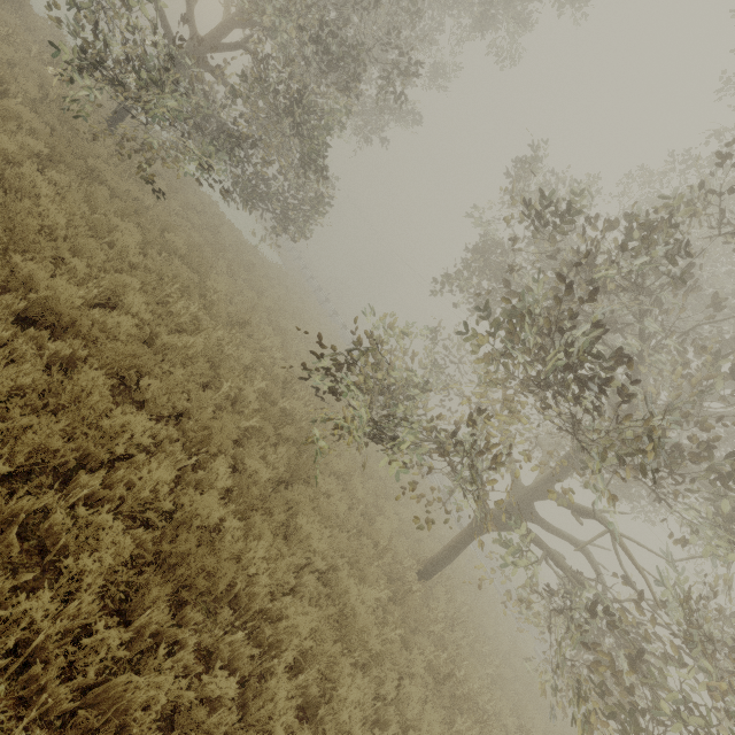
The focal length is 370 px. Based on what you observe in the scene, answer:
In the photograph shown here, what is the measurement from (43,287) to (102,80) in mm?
5916

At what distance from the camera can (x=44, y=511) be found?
3430mm

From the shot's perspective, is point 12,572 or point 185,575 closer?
point 12,572

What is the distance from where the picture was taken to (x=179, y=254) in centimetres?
980

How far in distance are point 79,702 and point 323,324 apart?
918 inches

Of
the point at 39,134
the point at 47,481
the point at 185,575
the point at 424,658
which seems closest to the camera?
the point at 47,481

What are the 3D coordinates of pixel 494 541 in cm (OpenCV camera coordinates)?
(227, 311, 657)

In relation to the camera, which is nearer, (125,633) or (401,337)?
(125,633)

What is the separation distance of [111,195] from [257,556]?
9600mm

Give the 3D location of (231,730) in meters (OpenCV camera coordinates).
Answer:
(-1.23, 3.28, 3.32)

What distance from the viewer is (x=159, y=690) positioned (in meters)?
2.89

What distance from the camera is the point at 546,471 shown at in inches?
364

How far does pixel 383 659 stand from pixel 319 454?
342cm

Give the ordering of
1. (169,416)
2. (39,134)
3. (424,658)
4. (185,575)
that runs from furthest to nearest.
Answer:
(39,134) → (424,658) → (169,416) → (185,575)

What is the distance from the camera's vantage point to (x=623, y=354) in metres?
4.34

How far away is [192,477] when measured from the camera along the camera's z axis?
16.7 ft

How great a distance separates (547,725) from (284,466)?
36.3ft

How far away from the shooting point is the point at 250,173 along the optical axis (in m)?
10.2

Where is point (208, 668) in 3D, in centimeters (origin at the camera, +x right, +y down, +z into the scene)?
(-164, 311, 379)

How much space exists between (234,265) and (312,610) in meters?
12.2

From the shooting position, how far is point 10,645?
2.48 m

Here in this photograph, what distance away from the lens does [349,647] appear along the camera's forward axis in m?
5.28

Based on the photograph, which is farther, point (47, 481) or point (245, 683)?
point (245, 683)
